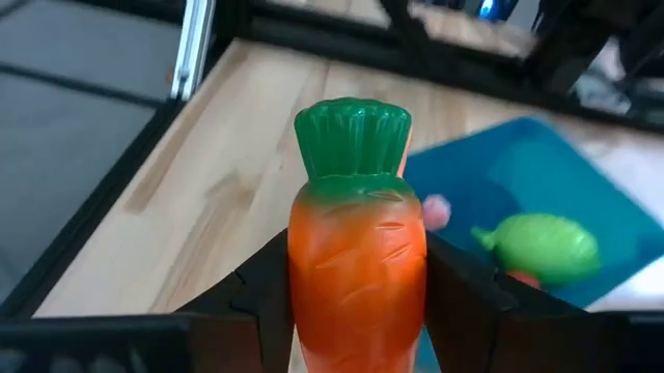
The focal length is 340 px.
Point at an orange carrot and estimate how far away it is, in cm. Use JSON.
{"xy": [355, 249], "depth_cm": 7.8}
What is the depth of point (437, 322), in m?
0.085
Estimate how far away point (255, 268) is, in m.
0.074
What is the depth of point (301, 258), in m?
0.082
